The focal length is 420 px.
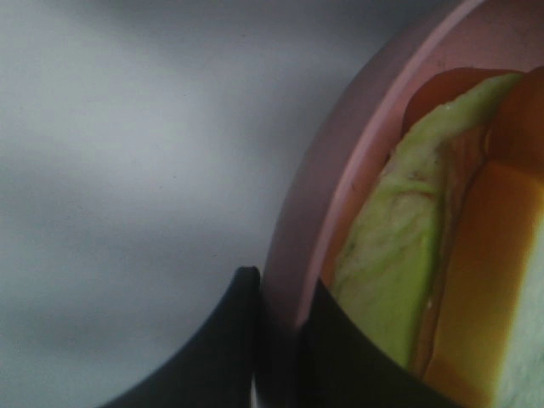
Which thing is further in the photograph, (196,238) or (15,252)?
(196,238)

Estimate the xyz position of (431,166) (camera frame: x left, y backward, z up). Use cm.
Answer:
(-4.5, -12.0, 0.6)

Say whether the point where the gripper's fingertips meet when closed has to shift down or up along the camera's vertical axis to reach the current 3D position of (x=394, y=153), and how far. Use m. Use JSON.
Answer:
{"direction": "up", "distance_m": 0.041}

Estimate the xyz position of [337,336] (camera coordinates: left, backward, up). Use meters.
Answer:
(-0.013, -0.081, -0.028)

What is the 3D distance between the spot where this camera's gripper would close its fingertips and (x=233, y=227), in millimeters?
147

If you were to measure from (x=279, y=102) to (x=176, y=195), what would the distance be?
83 millimetres

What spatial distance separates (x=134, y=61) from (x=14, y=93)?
0.187 ft

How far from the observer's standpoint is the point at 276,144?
0.865ft

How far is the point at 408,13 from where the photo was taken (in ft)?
0.923

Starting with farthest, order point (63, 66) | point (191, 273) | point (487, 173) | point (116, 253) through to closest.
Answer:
1. point (191, 273)
2. point (116, 253)
3. point (63, 66)
4. point (487, 173)

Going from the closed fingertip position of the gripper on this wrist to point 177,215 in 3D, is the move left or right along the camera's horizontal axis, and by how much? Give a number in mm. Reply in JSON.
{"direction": "left", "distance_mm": 55}

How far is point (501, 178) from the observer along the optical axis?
0.360 feet

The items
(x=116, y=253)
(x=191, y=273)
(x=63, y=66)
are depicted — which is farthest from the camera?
(x=191, y=273)

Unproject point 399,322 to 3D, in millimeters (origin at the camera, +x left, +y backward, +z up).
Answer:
(-36, -122, -38)

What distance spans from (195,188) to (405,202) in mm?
151

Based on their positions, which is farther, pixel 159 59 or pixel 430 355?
pixel 159 59

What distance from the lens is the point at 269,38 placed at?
0.246 metres

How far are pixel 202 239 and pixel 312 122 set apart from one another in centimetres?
10.0

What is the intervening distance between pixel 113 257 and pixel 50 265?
1.21 inches

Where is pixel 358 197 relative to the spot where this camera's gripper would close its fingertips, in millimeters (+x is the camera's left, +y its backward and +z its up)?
(-25, -1, 28)

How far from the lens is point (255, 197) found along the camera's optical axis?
0.267 metres

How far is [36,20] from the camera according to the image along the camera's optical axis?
197 mm

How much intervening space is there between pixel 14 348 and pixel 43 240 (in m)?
0.062

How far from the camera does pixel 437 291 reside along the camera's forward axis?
4.70 inches

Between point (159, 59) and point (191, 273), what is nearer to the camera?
point (159, 59)

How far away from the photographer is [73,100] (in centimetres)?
21.1

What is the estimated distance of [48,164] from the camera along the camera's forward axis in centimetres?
21.3
